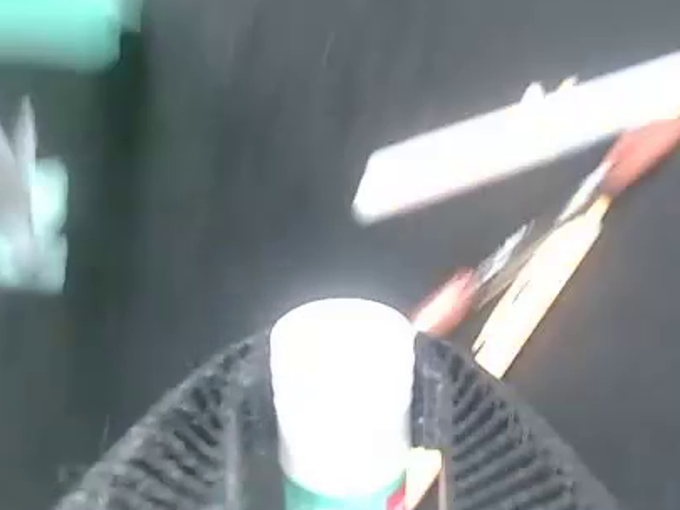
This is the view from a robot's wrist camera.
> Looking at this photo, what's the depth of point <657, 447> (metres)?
0.269 m
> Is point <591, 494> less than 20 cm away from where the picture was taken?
Yes
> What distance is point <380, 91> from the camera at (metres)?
0.278 m
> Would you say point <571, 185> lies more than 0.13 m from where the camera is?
Yes
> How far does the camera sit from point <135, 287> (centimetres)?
25.1 cm
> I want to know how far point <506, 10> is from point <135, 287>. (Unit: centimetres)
17.2 cm
